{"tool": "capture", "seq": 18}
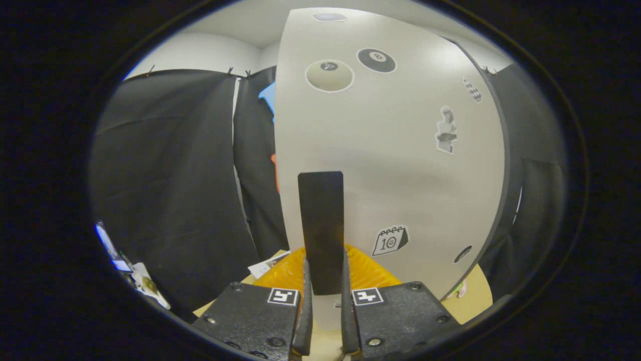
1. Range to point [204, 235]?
Roughly 769 mm.
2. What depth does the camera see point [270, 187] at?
Roughly 953 mm.
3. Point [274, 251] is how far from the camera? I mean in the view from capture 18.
Roughly 1031 mm.
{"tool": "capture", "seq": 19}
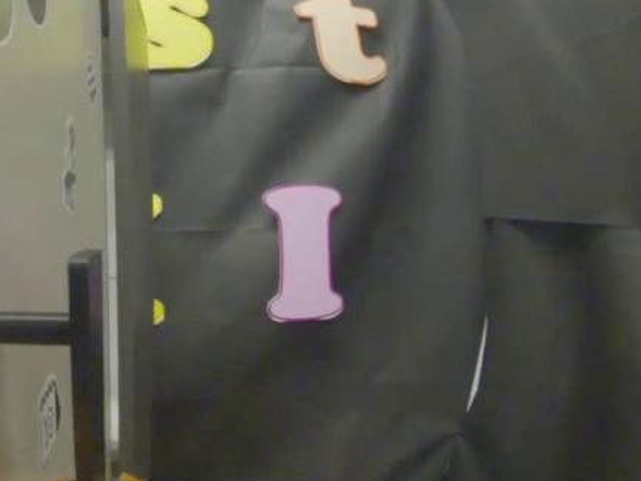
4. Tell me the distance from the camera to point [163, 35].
Roughly 936 mm.
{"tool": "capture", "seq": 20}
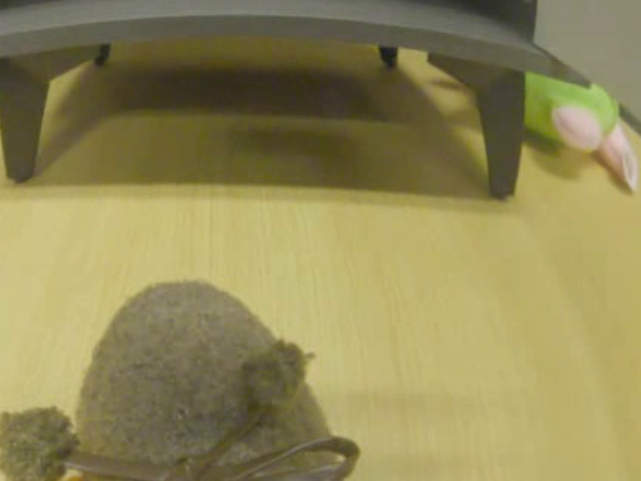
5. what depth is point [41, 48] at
Roughly 209 mm.
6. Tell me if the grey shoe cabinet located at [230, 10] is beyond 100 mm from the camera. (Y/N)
Y.
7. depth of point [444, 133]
Roughly 424 mm.
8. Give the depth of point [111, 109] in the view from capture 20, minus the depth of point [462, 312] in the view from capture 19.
-730 mm.
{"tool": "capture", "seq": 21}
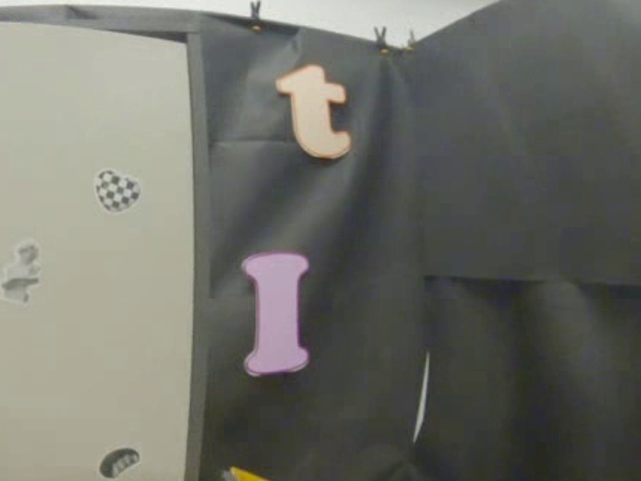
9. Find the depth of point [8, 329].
Roughly 346 mm.
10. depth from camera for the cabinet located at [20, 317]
Roughly 355 mm.
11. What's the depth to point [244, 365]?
Roughly 1058 mm.
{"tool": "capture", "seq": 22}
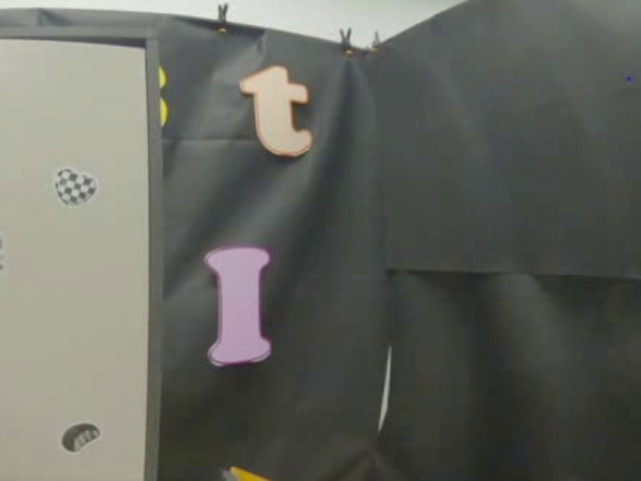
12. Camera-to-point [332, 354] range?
Roughly 1250 mm.
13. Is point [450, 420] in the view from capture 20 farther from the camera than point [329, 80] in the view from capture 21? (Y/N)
N.
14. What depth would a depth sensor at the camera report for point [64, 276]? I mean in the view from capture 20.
Roughly 233 mm.
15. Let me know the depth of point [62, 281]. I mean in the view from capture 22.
Roughly 421 mm.
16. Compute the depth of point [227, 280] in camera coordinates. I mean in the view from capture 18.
Roughly 834 mm.
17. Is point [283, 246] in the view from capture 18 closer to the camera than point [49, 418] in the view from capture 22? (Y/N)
N.
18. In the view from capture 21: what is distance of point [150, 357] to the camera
Roughly 442 mm.
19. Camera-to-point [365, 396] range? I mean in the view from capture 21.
Roughly 1203 mm.
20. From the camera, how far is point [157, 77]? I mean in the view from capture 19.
Roughly 937 mm.
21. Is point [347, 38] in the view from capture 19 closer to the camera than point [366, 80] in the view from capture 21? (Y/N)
Y.
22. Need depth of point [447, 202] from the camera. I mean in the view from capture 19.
Roughly 1097 mm.
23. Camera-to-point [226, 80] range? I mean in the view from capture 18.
Roughly 829 mm.
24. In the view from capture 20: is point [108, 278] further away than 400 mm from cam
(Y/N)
N.
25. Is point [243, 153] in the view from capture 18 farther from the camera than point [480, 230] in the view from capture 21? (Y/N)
N.
